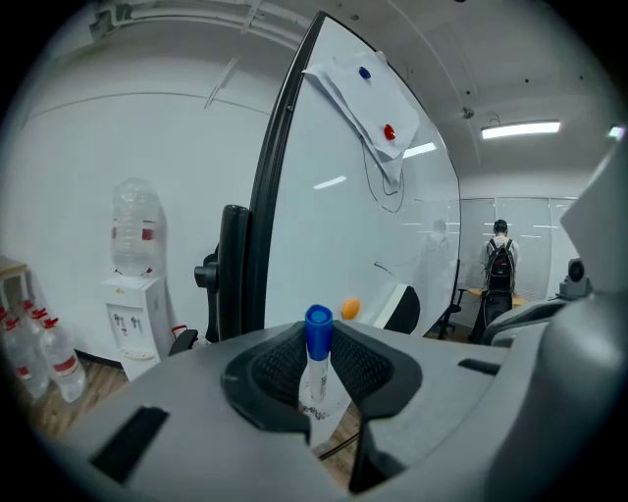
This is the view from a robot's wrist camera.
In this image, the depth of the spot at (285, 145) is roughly 12.1 centimeters.
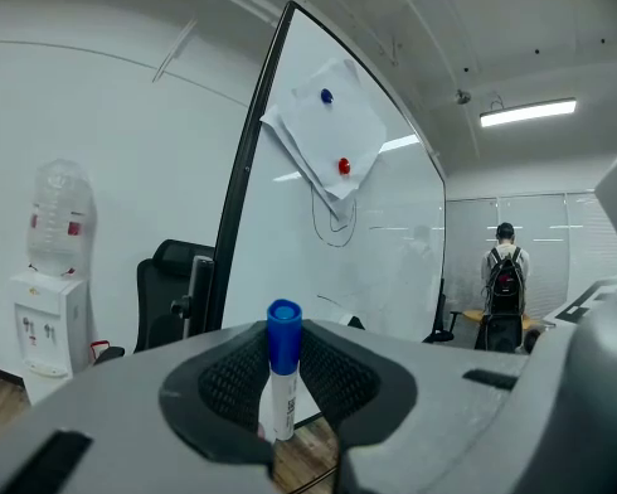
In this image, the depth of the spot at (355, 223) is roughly 37.1 centimeters.
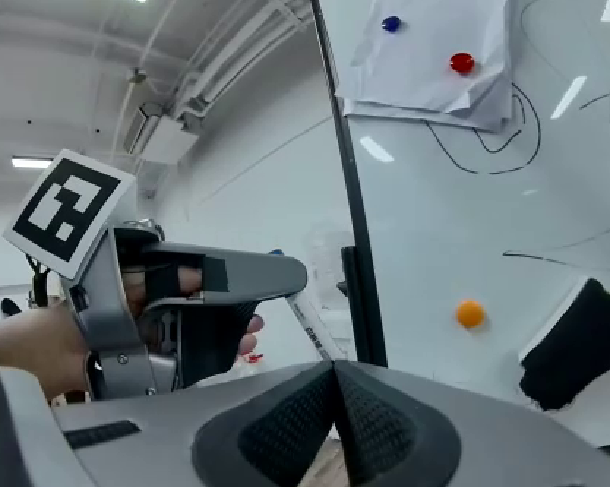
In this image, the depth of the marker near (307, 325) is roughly 15.3 centimeters.
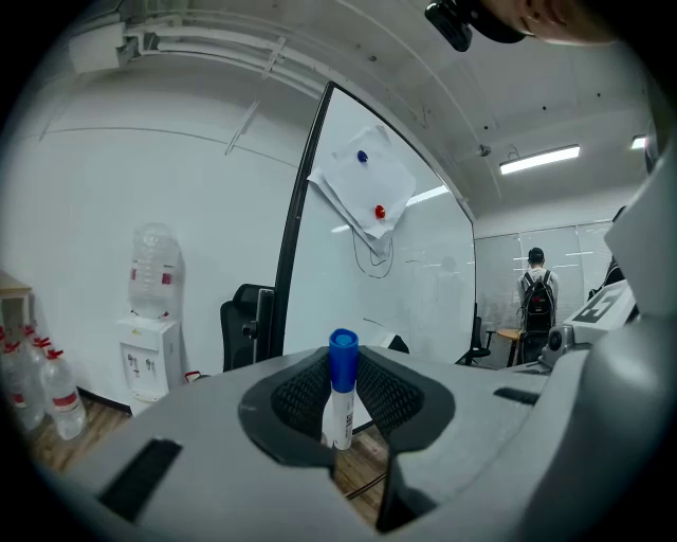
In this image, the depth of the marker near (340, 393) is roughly 10.0 centimeters.
